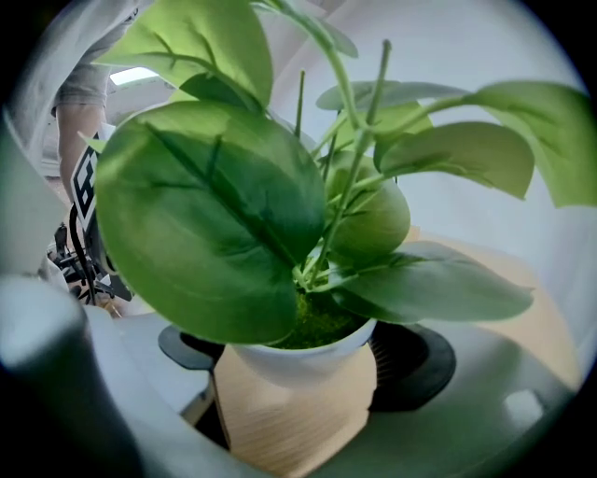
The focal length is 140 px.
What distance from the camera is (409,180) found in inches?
22.52
